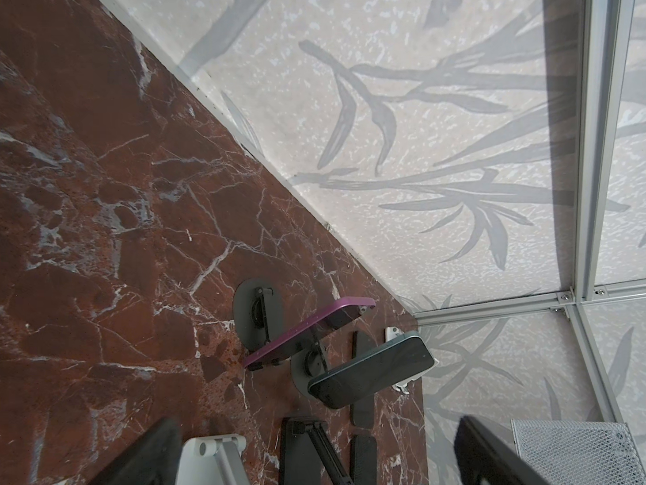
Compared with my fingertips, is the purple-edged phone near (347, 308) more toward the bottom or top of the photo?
Top
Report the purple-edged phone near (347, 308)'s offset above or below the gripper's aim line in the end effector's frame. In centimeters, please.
Down 6.6 cm
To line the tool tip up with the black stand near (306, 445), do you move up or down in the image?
Down
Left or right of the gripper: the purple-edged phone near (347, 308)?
Right
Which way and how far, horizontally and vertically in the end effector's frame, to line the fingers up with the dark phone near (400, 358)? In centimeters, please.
Right 9.9 cm and down 15.7 cm
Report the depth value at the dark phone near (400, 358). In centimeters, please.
34.4 cm
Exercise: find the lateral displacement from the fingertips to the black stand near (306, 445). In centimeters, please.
Left 1.2 cm
